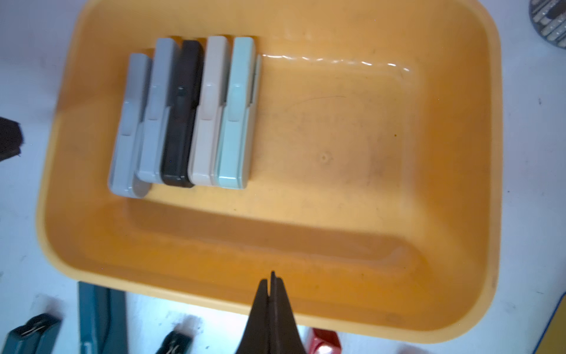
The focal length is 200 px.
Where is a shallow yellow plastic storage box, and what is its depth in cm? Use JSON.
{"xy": [366, 210], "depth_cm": 20.7}
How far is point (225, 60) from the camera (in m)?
0.20
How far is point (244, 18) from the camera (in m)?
0.19
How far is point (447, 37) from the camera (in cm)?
16.9
